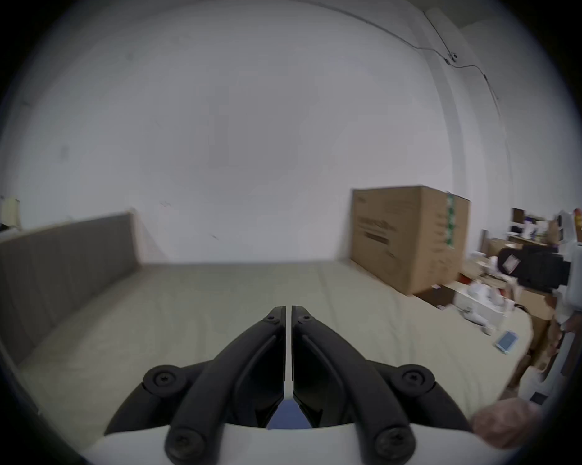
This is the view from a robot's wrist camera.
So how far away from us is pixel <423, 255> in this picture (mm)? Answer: 646mm.
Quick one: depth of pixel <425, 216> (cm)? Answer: 61.7cm.
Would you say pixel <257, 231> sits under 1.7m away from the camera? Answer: Yes.
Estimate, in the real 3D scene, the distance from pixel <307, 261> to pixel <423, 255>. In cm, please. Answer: 73.0cm.
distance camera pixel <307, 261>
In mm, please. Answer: 1188mm.
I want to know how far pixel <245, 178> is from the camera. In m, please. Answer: 1.035m.
